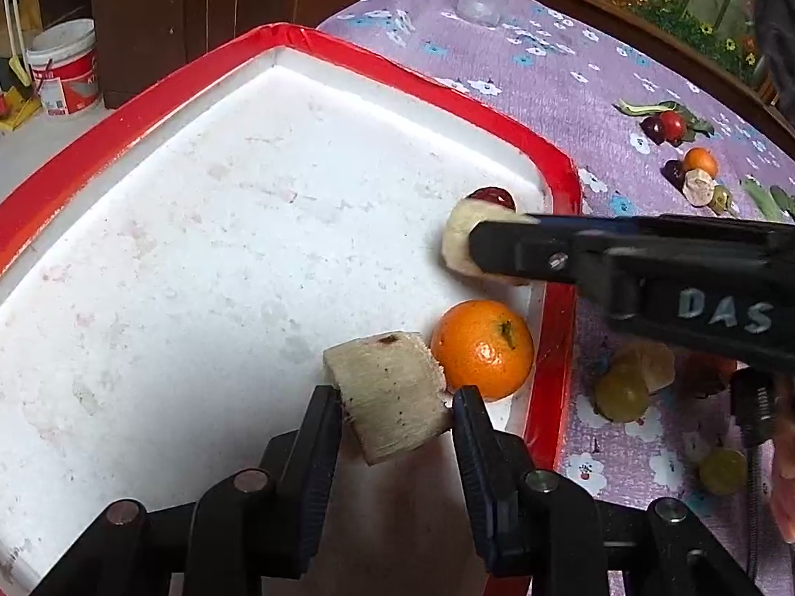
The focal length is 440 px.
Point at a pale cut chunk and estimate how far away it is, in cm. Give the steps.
Position in the image: (387, 376)
Opposite edges: (370, 336), (416, 446)
Apparent size = √((416 - 370)² + (446 - 336)²) = 119 px
Real size ≈ 3.2 cm
Depth = focal length × real size / apparent size = 440 × 3.2 / 119 = 11.8 cm
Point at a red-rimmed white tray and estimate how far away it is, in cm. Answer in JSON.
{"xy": [139, 318], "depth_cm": 13.4}
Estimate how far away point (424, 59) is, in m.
0.336
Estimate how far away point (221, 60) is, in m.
0.199
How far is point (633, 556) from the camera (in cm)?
6.2
